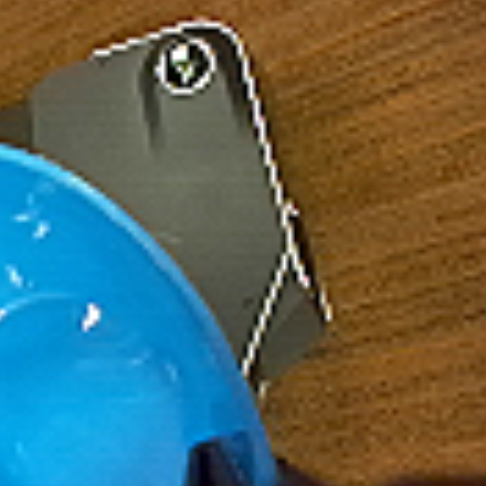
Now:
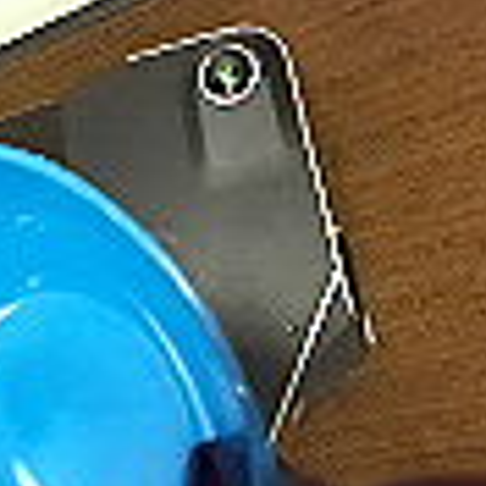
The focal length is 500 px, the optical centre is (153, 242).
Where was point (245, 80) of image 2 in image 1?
[202, 71]
